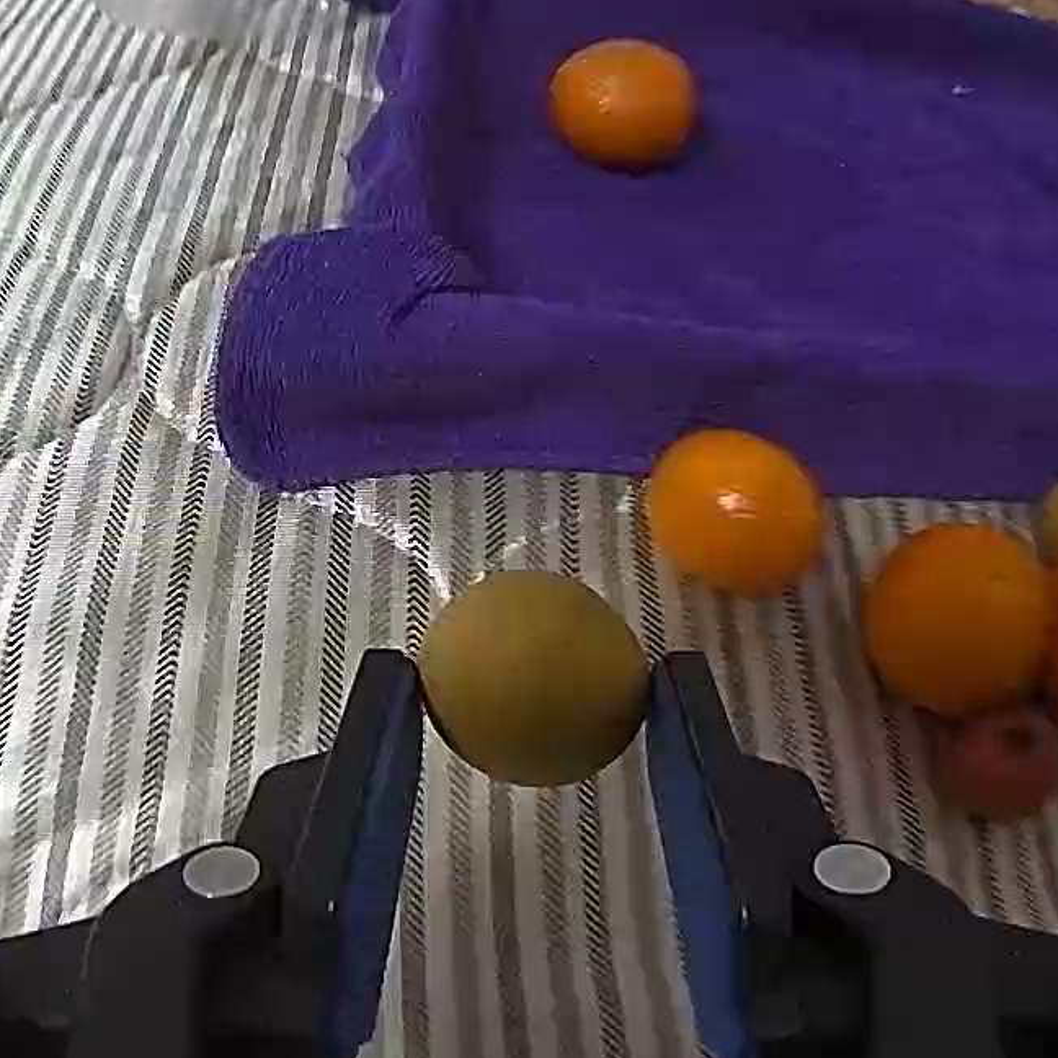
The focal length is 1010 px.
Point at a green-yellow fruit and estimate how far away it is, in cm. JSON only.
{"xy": [533, 673], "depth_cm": 11.1}
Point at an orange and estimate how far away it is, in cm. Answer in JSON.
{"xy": [959, 606], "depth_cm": 17.7}
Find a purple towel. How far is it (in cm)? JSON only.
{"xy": [895, 260], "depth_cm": 27.7}
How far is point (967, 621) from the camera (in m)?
0.176
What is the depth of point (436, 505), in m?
0.209
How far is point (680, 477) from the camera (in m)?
0.194
